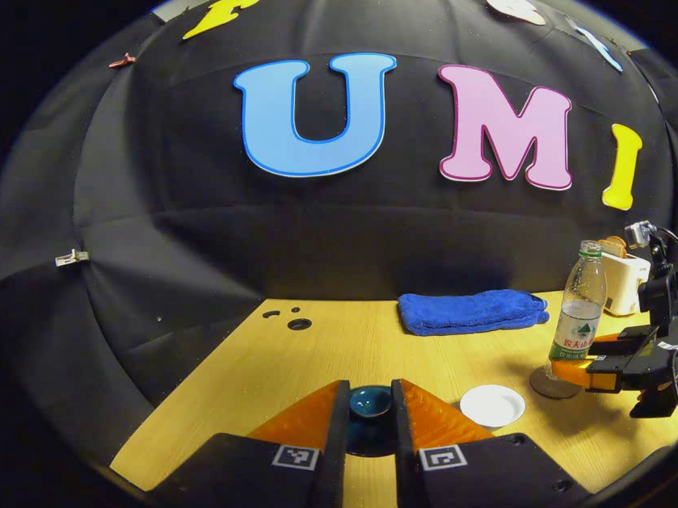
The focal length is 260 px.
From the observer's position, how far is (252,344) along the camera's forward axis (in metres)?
0.472

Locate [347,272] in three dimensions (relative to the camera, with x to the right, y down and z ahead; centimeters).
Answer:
(1.9, 5.0, 60.5)

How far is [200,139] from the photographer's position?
46.3cm

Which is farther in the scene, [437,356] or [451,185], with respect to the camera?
[451,185]

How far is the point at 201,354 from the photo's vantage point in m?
0.513

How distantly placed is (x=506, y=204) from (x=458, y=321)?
31.3cm

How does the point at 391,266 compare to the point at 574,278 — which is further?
the point at 391,266

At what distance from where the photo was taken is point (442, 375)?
0.342 meters

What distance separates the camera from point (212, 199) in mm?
524

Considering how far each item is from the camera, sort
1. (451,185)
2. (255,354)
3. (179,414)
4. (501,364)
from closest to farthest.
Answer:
(179,414), (501,364), (255,354), (451,185)

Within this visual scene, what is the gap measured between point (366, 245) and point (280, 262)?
0.208m

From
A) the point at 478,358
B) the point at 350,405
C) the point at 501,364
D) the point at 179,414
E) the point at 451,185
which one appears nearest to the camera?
the point at 350,405

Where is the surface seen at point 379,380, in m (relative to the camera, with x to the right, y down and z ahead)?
(0.058, 0.221, 0.349)

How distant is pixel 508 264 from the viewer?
53.6cm

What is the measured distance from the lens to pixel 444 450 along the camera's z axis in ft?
0.186

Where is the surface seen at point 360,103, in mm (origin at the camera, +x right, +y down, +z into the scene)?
(32, -333, 424)

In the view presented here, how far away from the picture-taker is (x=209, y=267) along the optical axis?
0.610 metres

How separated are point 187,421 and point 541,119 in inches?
36.08

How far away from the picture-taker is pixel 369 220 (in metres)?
0.534

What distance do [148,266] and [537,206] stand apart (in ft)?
3.163

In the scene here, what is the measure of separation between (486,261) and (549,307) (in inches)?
9.67

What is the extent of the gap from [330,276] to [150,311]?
0.499 meters

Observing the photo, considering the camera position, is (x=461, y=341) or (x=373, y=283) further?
(x=373, y=283)
